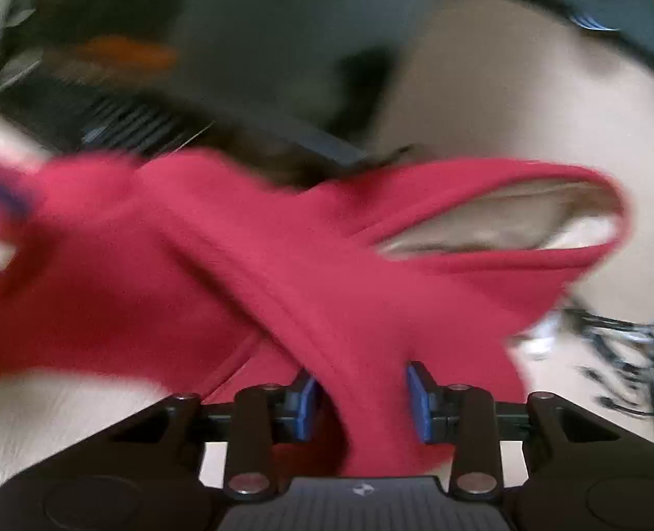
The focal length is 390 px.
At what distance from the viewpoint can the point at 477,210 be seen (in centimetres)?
29.3

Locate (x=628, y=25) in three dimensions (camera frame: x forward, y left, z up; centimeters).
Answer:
(26.4, -31.8, 27.3)

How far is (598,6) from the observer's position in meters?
0.274

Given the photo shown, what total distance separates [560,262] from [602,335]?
16.2 centimetres

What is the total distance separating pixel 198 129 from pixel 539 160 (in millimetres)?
390

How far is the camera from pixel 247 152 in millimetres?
435

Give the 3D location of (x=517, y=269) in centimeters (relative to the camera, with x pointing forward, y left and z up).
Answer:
(28.1, -15.0, -0.2)

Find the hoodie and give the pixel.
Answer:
(203, 266)

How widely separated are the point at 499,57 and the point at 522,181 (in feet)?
0.666

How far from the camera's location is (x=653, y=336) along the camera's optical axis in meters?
0.349

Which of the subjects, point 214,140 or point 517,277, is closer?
point 517,277

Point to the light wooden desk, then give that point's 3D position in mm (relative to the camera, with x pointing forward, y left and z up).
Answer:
[524, 110], at (381, -223, 183)

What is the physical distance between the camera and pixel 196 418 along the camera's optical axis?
82 millimetres

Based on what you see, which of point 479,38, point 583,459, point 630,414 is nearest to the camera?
point 583,459

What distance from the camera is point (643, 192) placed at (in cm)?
34.0

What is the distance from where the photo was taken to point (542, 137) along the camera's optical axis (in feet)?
1.257

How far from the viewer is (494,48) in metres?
0.368

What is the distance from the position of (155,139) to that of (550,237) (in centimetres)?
37.8

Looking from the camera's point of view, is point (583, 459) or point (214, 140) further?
point (214, 140)
